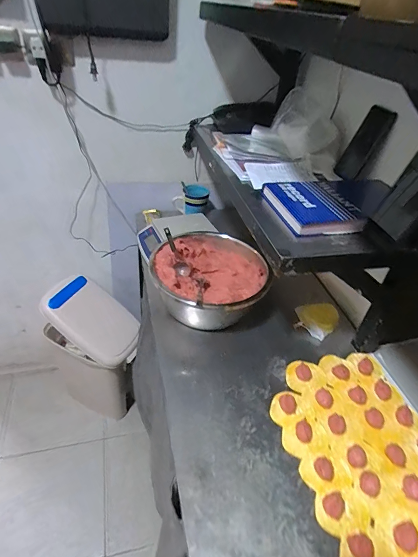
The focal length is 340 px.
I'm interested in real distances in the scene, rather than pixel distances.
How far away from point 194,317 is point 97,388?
39.12 inches

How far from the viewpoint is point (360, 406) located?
0.690 meters

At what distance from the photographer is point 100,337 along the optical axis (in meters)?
1.198

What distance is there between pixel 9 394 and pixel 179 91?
146.1cm

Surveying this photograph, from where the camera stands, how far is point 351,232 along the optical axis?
0.623m

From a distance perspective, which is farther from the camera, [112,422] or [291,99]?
[112,422]

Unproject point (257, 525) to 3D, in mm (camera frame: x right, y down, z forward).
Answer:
(74, 377, 526)

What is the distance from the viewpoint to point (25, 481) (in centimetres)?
122.3

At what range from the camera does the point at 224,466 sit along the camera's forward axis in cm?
58.0

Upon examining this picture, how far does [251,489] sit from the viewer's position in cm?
56.1

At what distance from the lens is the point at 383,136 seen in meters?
0.769

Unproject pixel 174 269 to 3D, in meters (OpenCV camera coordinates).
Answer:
(-0.080, -0.021, 0.800)

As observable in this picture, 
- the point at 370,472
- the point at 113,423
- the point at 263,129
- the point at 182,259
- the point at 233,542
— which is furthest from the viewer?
the point at 113,423

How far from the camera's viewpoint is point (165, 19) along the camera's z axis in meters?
0.924

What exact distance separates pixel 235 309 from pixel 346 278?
23.4cm

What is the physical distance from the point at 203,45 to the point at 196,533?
4.213ft

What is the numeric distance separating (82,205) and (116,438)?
89.1cm

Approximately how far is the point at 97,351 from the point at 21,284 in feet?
1.692

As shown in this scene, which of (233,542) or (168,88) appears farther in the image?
(168,88)

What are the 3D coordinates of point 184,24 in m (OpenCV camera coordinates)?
(-0.071, -0.727, 0.985)

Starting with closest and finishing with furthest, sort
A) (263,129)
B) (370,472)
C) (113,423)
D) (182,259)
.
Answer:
(370,472)
(182,259)
(263,129)
(113,423)

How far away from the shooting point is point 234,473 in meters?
0.575

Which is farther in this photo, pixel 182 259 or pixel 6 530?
pixel 6 530
